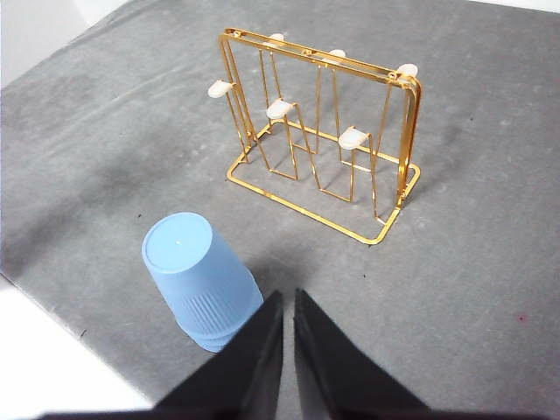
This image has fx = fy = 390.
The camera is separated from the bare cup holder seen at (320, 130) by 56.5 centimeters.
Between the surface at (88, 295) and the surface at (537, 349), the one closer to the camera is the surface at (537, 349).
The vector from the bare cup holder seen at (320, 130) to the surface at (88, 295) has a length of 36.6 centimeters.
